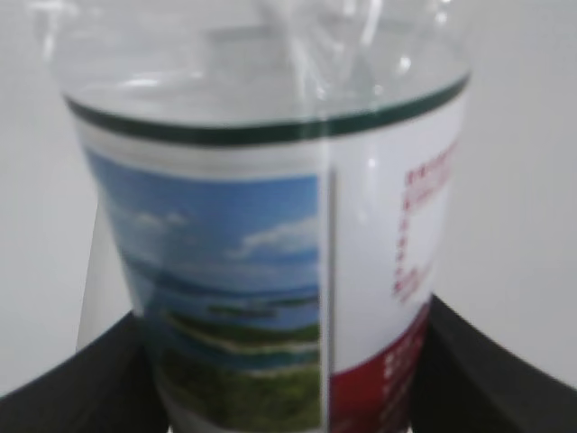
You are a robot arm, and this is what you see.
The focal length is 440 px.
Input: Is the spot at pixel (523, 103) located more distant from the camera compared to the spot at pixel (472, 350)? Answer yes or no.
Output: yes
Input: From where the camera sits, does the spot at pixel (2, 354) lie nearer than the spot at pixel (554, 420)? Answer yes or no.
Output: no
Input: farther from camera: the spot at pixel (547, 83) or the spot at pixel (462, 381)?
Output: The spot at pixel (547, 83), I'd say.
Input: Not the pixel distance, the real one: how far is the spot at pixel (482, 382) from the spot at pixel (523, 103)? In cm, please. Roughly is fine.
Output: Best guess: 31 centimetres.
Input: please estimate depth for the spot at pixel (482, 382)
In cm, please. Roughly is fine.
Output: Somewhere near 7 centimetres.
